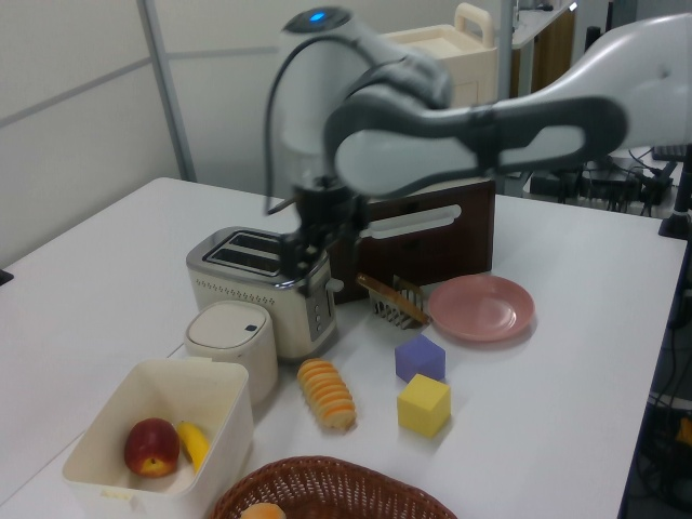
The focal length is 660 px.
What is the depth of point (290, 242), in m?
0.772
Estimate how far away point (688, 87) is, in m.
0.529
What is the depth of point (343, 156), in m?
0.589
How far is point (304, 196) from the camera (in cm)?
75.9
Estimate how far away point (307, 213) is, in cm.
77.0
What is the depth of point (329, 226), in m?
0.805
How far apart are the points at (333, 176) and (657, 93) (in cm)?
32.8
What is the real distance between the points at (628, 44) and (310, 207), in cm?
36.8
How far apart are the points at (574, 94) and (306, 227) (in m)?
0.354
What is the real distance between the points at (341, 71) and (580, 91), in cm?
22.8
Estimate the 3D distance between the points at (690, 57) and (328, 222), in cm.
40.1
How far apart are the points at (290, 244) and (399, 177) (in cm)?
22.3
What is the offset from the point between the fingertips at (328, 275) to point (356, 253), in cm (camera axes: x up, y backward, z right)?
2.9, -1.0, 3.8
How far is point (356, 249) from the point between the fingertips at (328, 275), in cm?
5.1
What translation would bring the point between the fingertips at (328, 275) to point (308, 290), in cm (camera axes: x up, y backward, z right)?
-1.8, 4.3, -2.3
